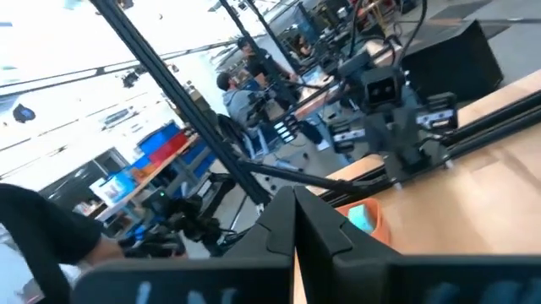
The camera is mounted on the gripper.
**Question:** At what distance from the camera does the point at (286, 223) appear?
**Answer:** 7.2 cm.

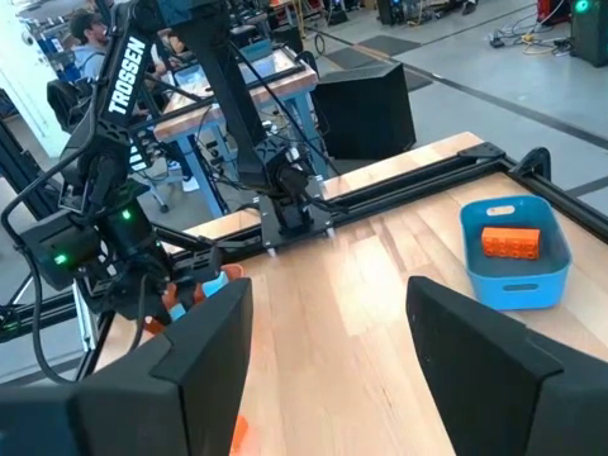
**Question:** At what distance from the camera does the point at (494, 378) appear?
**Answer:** 6.9 cm.

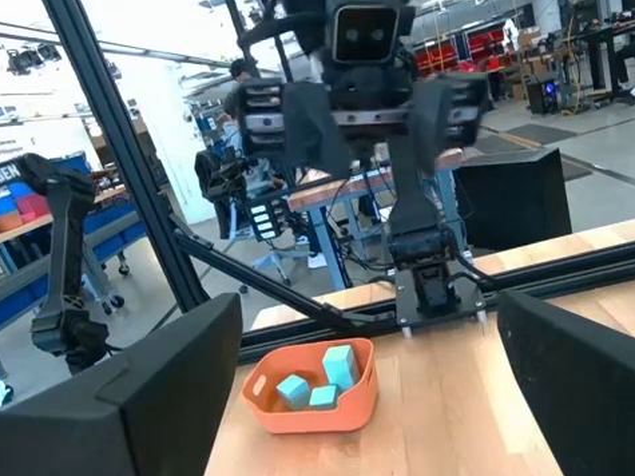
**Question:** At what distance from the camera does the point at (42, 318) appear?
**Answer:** 70.0 cm.

